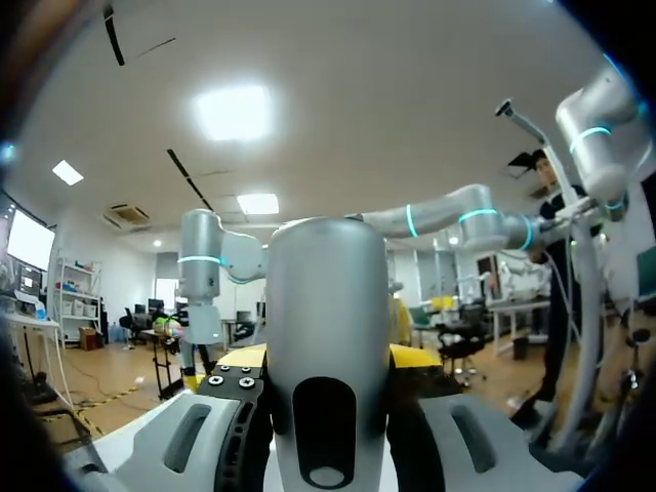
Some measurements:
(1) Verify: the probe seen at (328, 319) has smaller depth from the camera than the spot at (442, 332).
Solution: yep
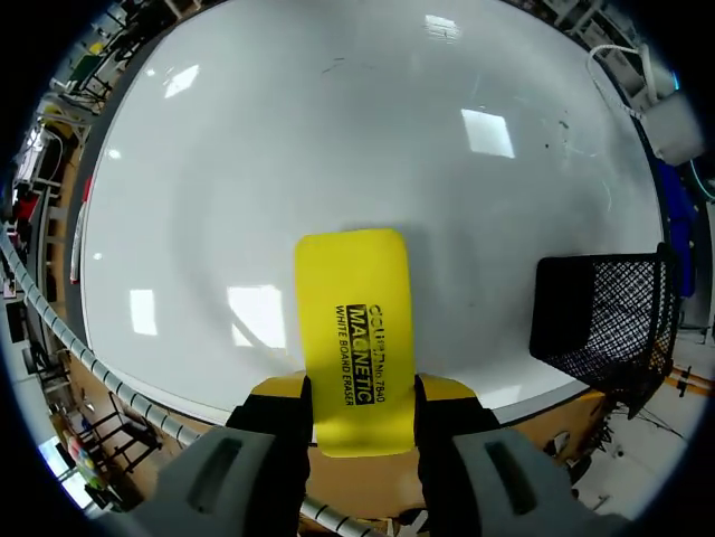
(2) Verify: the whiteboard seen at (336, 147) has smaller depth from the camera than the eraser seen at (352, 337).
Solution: nope
